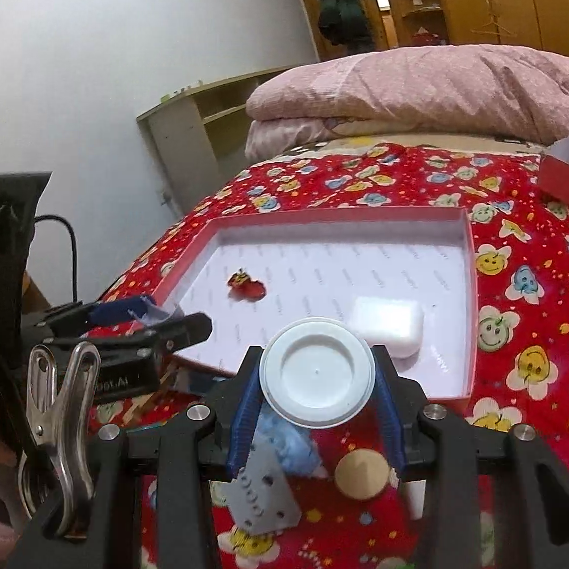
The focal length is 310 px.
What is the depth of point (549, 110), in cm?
43.1
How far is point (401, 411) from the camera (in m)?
0.079
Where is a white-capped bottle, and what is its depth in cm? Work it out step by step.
Location: (317, 372)
Edge pixels: (272, 338), (362, 409)
Apparent size = sqrt((362 - 272)**2 + (409 - 338)**2) = 115 px
Real size ~ 4.0 cm
Depth = focal length * real size / apparent size = 310 * 4.0 / 115 = 10.8 cm
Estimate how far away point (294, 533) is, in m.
0.134
